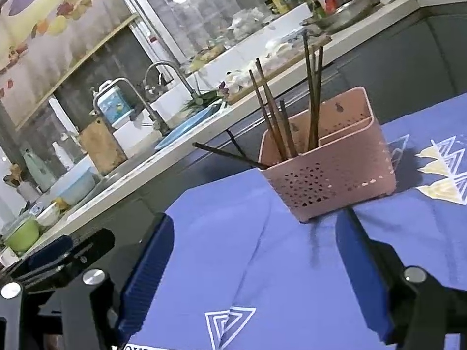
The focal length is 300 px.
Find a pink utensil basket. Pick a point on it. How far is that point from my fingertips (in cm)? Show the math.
Where the fingertips would meet: pixel (257, 224), depth ~ 12.9 cm
Pink utensil basket: pixel (349, 169), depth ~ 36.3 cm
Ahead = object depth - fingertip depth = 36.3 - 12.9 = 23.4 cm
Right of the fingertips ~ 11.6 cm
Down from the fingertips ~ -0.1 cm
Distance = sqrt(ahead**2 + right**2 + down**2) = sqrt(23.4**2 + 11.6**2 + (-0.1)**2) = 26.1 cm
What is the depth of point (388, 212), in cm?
34.0
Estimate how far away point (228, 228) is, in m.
0.532
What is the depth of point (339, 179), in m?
0.372
